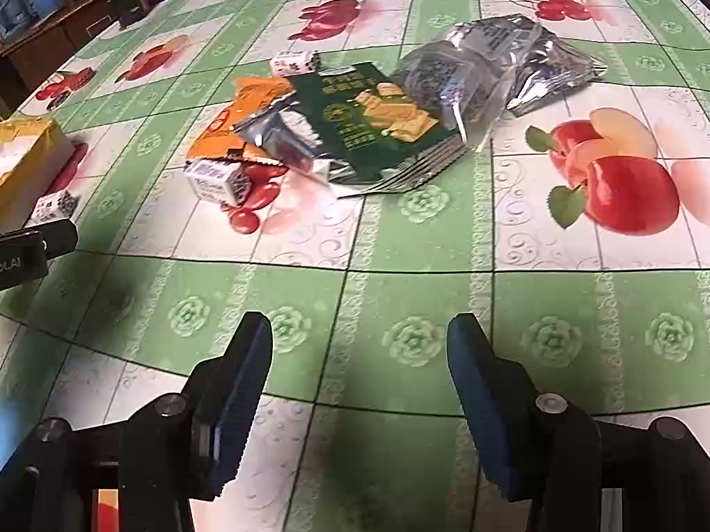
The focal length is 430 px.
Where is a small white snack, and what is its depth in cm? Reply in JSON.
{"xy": [215, 180], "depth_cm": 20.7}
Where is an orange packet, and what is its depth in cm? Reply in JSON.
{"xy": [219, 142], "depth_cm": 23.5}
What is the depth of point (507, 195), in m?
0.186
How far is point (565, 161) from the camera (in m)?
0.191
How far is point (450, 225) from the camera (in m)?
0.183
